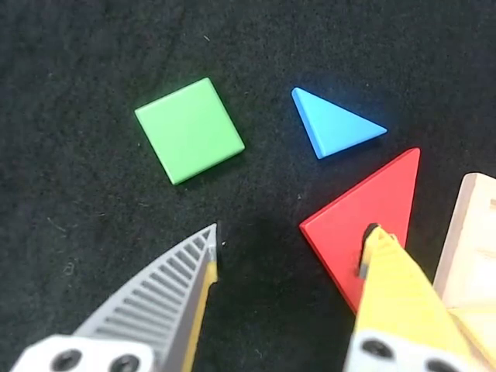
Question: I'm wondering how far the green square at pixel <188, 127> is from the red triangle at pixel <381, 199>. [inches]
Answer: 3.6 inches

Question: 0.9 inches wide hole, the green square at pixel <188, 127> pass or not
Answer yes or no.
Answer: no

